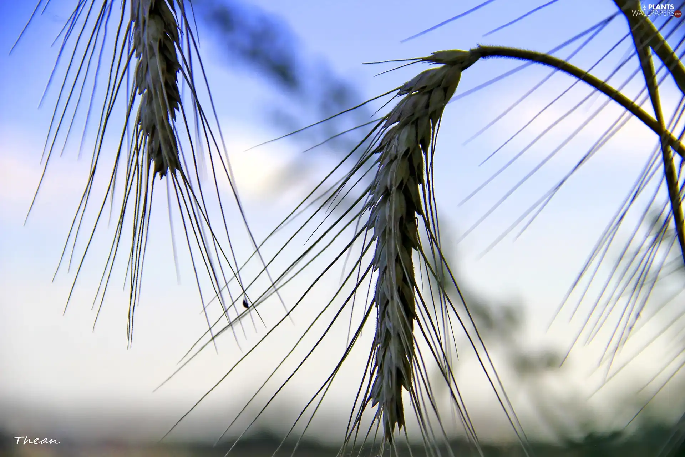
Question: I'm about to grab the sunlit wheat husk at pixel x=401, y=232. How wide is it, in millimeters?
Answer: 12 mm

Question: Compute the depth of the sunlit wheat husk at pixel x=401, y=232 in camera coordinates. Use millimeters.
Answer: 139 mm

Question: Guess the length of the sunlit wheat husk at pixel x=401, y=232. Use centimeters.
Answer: 9.0 cm

